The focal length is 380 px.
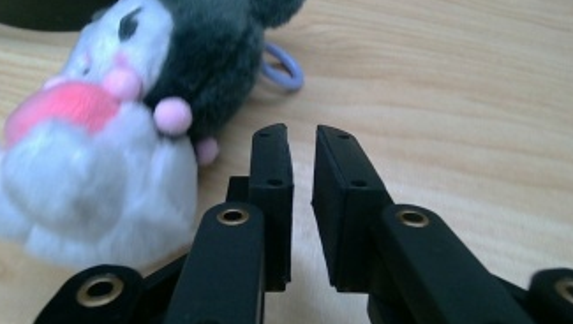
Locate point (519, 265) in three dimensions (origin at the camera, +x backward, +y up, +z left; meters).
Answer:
(-0.131, -0.034, -0.077)

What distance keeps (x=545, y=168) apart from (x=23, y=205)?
0.568 feet

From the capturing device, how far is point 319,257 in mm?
127

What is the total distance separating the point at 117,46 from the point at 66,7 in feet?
0.31

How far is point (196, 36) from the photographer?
0.11 meters

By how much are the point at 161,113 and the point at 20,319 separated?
75 mm

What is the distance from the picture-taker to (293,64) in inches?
6.62

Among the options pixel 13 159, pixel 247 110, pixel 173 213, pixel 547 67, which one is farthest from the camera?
pixel 547 67

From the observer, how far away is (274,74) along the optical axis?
163 mm

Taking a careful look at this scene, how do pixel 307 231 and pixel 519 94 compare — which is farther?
pixel 519 94

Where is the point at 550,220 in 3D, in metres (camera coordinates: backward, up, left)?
(-0.141, -0.021, -0.094)

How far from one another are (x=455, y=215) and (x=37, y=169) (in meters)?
0.13

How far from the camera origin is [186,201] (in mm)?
105

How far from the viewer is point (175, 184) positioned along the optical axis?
10.1 centimetres

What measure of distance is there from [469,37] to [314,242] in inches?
5.48

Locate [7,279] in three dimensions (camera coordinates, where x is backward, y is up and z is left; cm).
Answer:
(-11.6, -3.6, 8.6)

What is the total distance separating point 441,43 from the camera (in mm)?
192

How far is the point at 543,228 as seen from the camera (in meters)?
0.14

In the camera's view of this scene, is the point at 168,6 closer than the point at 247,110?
Yes

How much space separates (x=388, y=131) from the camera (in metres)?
0.16

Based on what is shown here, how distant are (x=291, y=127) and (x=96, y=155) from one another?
8.8 cm

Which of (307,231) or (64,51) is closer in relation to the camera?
(307,231)

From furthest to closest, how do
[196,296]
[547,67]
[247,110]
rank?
[547,67]
[247,110]
[196,296]
